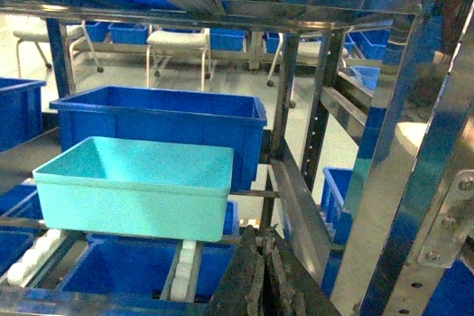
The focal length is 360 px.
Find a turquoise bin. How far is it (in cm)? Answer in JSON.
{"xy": [175, 203], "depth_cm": 59.8}
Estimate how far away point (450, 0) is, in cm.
24.2
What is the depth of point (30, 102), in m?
1.11
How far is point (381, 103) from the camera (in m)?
0.30
